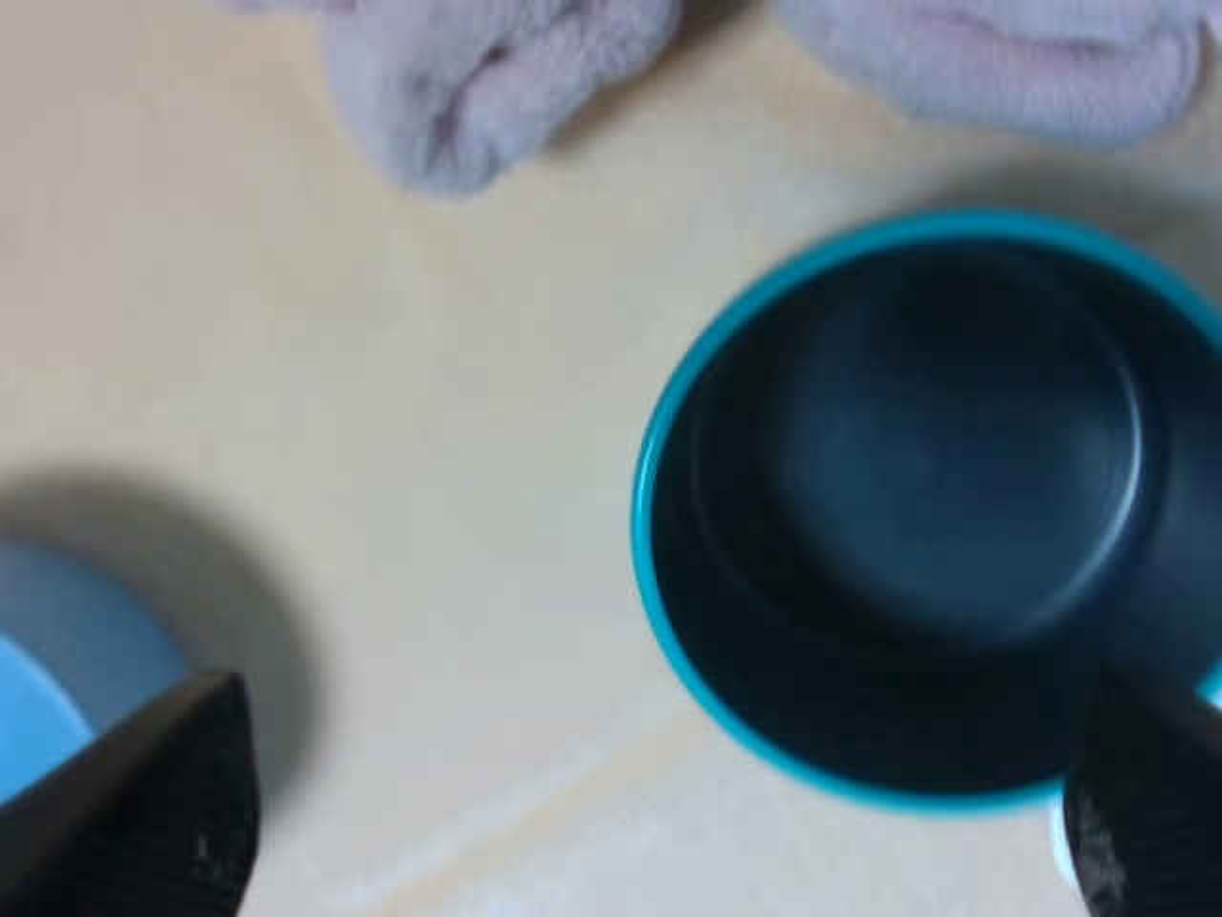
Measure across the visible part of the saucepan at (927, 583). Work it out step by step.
True size ≈ 11.2 cm
Edges: (927, 213), (927, 810)
Apparent size = 810 − 213 = 597 px
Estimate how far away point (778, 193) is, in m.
0.262
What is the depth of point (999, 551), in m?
0.264
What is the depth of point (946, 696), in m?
0.255
